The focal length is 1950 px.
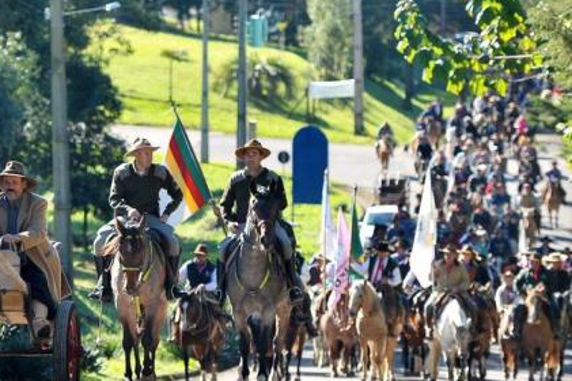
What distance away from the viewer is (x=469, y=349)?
31.4 m

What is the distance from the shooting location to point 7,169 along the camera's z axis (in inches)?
714

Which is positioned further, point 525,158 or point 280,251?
point 525,158

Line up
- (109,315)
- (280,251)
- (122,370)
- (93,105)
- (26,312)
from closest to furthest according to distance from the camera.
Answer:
(26,312)
(280,251)
(122,370)
(109,315)
(93,105)

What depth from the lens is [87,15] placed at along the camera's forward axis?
67.3m

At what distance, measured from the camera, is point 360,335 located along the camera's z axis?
30936 millimetres

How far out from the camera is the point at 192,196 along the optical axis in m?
28.0

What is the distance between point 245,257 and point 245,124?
107 ft

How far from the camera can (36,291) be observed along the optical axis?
713 inches

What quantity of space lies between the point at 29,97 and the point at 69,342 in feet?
123

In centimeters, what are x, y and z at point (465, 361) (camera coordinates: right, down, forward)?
(284, 270, 3093)

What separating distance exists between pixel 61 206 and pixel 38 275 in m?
15.6

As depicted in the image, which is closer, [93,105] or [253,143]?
[253,143]

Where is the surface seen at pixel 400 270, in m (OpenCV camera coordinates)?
(2.12, 1.48, 36.21)

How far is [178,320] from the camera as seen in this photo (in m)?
29.3

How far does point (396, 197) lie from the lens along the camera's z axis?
53.3 metres

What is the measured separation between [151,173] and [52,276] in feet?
11.0

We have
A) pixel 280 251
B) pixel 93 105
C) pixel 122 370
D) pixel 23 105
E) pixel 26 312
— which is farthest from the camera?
pixel 93 105

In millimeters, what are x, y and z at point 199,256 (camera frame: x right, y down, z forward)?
(-1377, 1044, 30796)

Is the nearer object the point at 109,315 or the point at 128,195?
the point at 128,195

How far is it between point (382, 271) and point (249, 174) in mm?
11655

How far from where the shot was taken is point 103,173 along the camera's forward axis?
196ft

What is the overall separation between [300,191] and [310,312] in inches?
447
